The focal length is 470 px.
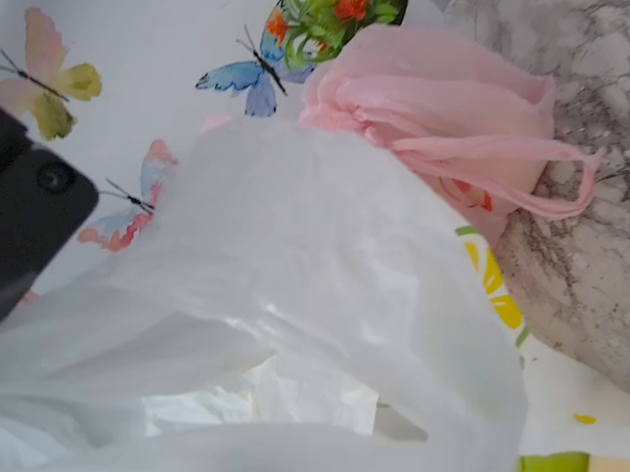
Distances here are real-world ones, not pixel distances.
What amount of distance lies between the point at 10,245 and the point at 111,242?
0.57 meters

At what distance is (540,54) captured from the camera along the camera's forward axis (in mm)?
401

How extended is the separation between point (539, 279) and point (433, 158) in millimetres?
127

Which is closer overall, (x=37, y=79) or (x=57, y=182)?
(x=57, y=182)

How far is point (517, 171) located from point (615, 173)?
74mm

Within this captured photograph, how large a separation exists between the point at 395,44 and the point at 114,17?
34.2 centimetres

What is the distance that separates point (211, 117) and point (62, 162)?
51.2 cm

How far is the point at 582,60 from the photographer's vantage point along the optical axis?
0.36m

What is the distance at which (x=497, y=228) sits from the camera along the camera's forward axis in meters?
0.37

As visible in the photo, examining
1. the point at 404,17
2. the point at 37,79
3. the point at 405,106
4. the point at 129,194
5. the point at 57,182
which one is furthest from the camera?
the point at 129,194

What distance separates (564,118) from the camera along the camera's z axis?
359 mm

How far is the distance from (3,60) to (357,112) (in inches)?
15.38

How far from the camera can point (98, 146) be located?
0.61 meters

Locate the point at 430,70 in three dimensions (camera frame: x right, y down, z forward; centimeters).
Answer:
(8.5, -11.4, 33.2)

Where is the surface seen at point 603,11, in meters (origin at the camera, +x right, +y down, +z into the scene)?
(0.248, -0.184, 0.352)

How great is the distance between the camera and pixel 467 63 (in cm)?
33.4

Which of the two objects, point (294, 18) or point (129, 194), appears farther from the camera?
point (129, 194)

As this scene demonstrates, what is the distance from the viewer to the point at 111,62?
0.57m

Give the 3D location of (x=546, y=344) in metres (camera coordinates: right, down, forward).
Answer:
(0.171, 0.076, 0.321)

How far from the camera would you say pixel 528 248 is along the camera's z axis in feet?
1.17

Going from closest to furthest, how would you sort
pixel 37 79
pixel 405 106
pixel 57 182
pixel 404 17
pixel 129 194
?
pixel 57 182 → pixel 405 106 → pixel 404 17 → pixel 37 79 → pixel 129 194

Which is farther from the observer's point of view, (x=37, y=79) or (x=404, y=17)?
(x=37, y=79)

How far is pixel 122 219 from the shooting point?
0.65 metres
